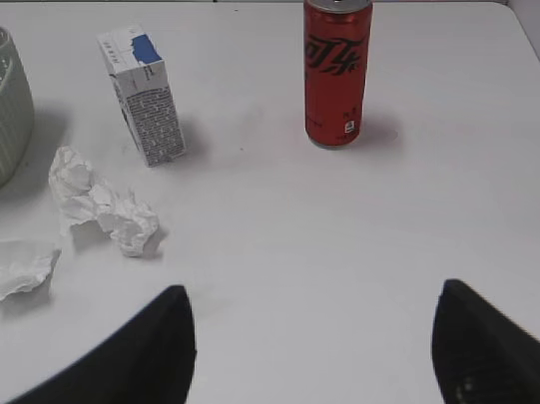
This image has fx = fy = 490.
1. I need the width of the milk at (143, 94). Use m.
0.045 m, roughly.
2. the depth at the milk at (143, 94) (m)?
Depth: 0.404 m.
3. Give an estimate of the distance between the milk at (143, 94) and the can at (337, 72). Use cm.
Approximately 16.1 cm.
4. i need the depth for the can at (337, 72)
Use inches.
16.1 in, roughly.
